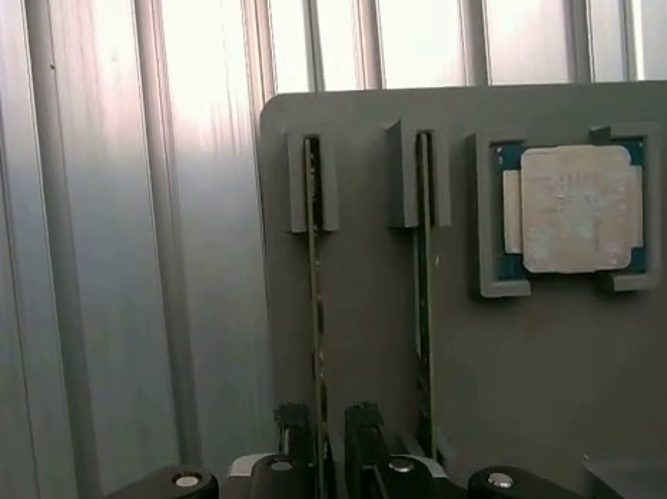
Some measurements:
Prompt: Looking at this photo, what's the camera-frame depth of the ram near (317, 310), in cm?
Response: It's roughly 19.7 cm from the lens.

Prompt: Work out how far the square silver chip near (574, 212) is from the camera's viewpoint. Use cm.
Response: The depth is 19.7 cm.

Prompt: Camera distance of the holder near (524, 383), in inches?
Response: The holder near (524, 383) sits about 8.4 in away.

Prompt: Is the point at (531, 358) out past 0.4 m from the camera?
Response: no

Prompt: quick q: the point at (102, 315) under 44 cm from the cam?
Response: yes

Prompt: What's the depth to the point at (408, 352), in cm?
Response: The depth is 20.8 cm.

